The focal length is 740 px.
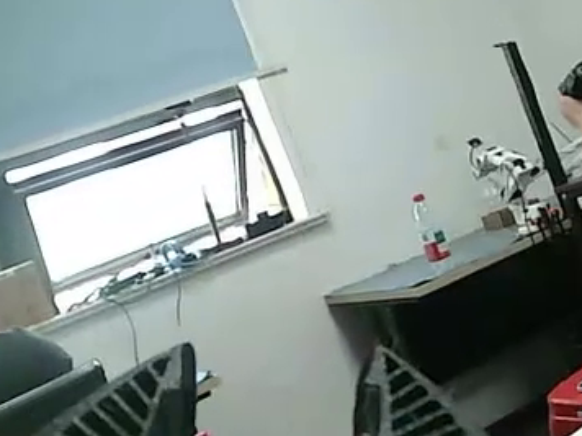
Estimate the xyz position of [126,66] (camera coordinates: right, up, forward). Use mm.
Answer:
(-488, 452, 2196)

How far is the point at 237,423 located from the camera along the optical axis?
7.230 ft

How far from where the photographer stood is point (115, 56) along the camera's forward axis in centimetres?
218.7

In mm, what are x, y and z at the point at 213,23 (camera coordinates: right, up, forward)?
(-242, 604, 2322)

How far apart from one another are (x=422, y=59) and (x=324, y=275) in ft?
2.835

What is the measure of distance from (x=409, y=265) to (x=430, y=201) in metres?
0.345

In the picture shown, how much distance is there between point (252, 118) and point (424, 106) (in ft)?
2.087

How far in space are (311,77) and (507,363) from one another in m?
1.114

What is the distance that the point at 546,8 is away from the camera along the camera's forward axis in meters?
2.748

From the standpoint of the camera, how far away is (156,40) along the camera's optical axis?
7.355ft

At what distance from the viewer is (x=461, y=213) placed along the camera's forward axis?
2605mm

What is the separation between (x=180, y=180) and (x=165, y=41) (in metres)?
0.424

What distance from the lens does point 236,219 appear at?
236.4 centimetres

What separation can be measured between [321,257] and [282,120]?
469 millimetres

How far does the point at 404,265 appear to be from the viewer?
2352 mm

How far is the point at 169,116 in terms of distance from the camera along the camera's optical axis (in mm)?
2271

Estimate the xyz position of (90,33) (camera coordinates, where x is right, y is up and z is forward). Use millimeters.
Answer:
(-588, 542, 2169)

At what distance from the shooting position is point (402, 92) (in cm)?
262.7
